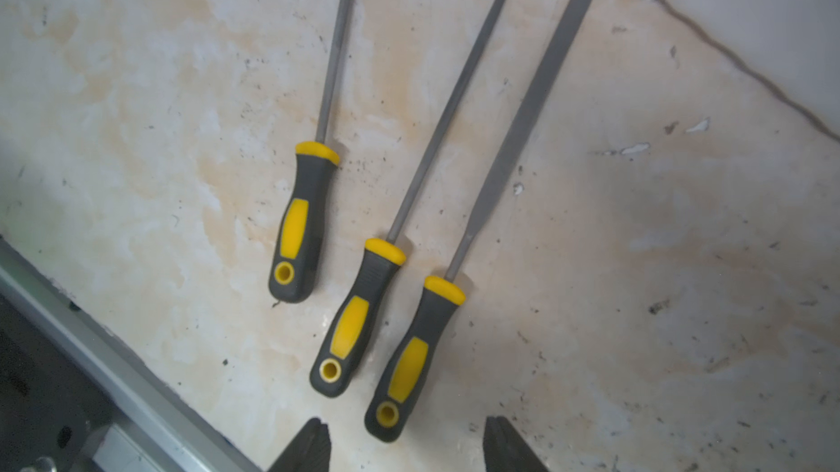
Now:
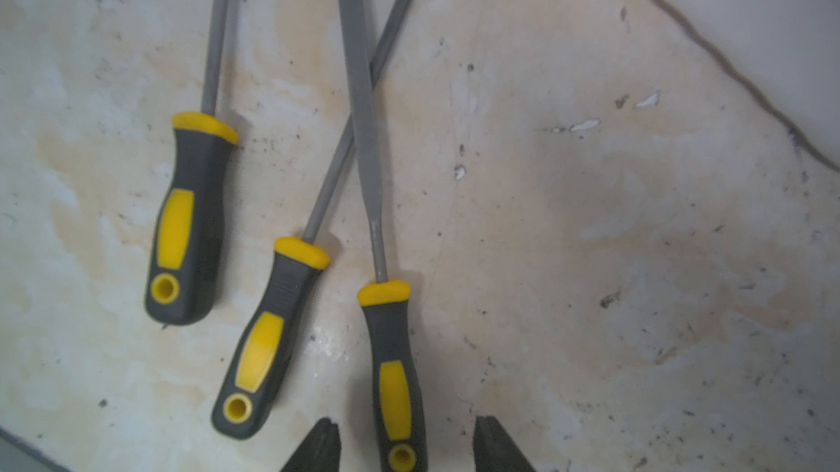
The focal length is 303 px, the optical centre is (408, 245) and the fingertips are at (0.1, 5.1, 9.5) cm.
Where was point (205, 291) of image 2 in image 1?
[309, 278]
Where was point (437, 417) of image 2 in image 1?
[490, 401]
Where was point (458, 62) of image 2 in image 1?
[519, 97]
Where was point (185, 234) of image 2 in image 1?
[300, 233]
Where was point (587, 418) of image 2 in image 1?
[635, 418]
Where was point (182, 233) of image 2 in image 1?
[299, 232]
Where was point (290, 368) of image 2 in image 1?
[370, 343]
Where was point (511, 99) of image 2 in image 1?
[566, 127]
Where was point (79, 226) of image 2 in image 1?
[220, 225]
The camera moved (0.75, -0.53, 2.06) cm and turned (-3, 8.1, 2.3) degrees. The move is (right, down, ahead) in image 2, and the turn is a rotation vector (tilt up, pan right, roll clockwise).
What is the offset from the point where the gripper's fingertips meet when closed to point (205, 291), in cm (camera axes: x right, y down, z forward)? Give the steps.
Same point in image 1: (309, 278)
Lens distortion: small
Corrected for the turn = (309, 278) rotated by (3, -8.1, -2.3) degrees = (261, 269)
Parallax in x = 261 − 205 = 56 px
Pixels from centre = 261 − 408 = -147 px
Depth = (focal length × move right − pixels from centre × move ahead) / parallax = (303 × 0.75 − (-147) × 2.06) / 56 = (227.25 − (-302.82)) / 56 = 530.07 / 56 = 9.5 cm
Right of the camera ≈ -6.4 cm
Down from the camera ≈ 1.3 cm
From the fingertips = (right, down, depth) − fingertips = (-6.4, 1.3, 9.5) − (0.1, 5.1, 9.5) = (-6.5, -3.8, 0.0) cm
Is that point where the fingertips would close? no
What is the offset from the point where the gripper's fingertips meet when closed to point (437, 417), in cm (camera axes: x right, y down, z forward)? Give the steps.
Same point in image 1: (490, 401)
Lens distortion: small
Corrected for the turn = (490, 401) rotated by (3, -8.1, -2.3) degrees = (450, 375)
Parallax in y = 375 − 417 = -42 px
Pixels from centre = 375 − 245 = 130 px
Depth = (focal length × move down − pixels from centre × move ahead) / parallax = (303 × (-0.53) − 130 × 2.06) / (-42) = (-160.59 − 267.8) / (-42) = -428.39 / (-42) = 10.2 cm
Right of the camera ≈ 1.0 cm
Down from the camera ≈ 5.4 cm
From the fingertips = (right, down, depth) − fingertips = (1.0, 5.4, 10.2) − (0.1, 5.1, 9.5) = (0.9, 0.3, 0.7) cm
Is that point where the fingertips would close? yes
